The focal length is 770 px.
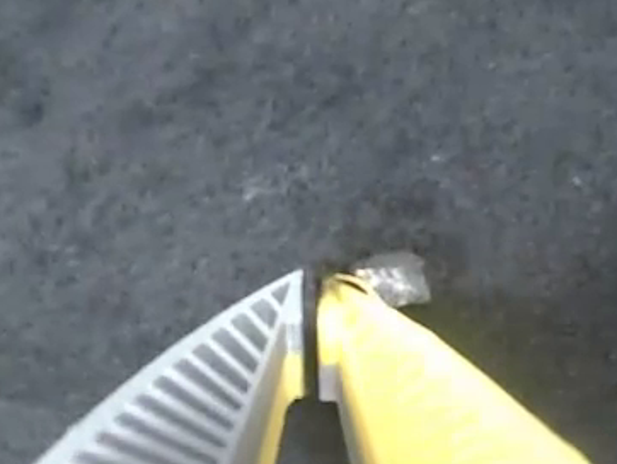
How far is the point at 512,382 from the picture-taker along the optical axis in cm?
12.5

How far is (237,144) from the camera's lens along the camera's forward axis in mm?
118

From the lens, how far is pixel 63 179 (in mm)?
122

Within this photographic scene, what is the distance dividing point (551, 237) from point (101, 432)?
2.74 inches

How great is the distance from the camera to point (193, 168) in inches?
4.71

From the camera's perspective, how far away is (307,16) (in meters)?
0.112

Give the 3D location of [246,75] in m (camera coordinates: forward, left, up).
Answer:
(0.115, 0.009, 0.023)

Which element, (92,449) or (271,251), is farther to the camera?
(271,251)

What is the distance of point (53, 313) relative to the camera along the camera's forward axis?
0.129 m

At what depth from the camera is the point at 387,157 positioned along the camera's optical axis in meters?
0.117

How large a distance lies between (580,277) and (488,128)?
28 mm

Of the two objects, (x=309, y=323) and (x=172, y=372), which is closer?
(x=172, y=372)

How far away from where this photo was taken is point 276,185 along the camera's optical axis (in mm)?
119

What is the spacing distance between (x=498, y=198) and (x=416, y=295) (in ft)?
0.065

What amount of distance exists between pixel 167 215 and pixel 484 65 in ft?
0.176

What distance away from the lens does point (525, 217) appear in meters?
0.117

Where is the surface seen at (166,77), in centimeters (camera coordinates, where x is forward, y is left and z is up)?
(11.6, 2.1, 2.3)

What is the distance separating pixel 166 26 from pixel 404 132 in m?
0.039

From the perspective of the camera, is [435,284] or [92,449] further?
[435,284]

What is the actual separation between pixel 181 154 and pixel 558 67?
5.8cm

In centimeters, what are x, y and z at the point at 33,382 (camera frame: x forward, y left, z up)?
(13.2, 4.5, -2.4)
